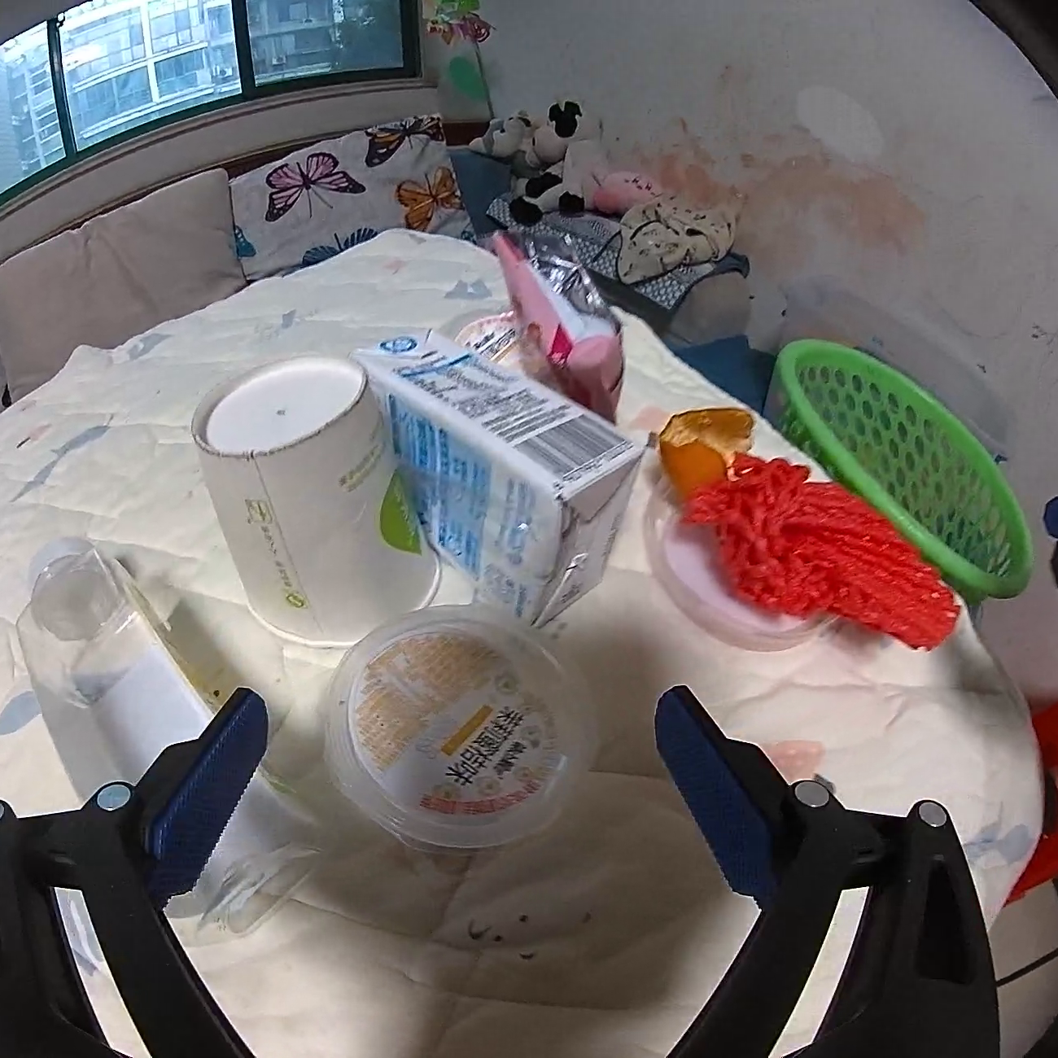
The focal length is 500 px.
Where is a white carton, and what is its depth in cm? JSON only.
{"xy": [520, 479], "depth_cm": 12.9}
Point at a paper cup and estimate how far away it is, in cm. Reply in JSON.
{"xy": [330, 548], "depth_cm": 13.8}
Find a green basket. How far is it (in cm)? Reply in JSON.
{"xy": [854, 413], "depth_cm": 35.0}
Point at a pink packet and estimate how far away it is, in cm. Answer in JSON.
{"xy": [565, 321], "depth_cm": 16.6}
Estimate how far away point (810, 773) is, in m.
0.128
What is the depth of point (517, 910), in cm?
11.4
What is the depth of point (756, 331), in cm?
91.0
